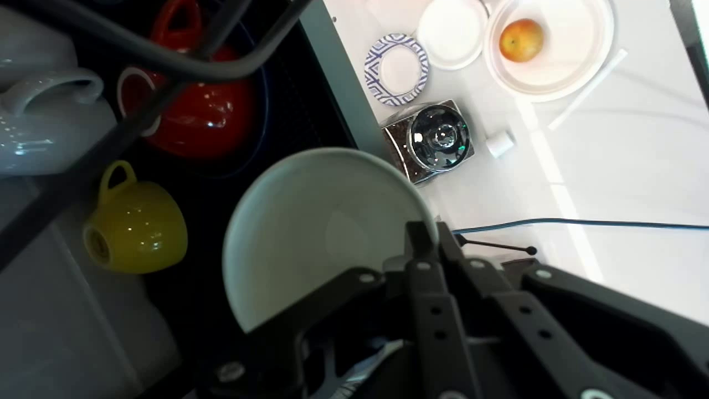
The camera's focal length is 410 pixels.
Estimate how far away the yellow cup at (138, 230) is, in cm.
38.4
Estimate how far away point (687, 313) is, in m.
0.79
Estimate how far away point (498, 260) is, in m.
0.95
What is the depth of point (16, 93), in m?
0.36
